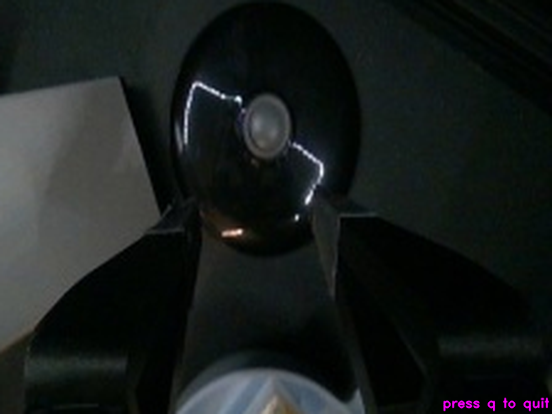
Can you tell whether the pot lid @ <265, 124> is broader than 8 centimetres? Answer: yep
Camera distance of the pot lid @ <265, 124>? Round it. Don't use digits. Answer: twenty-four centimetres
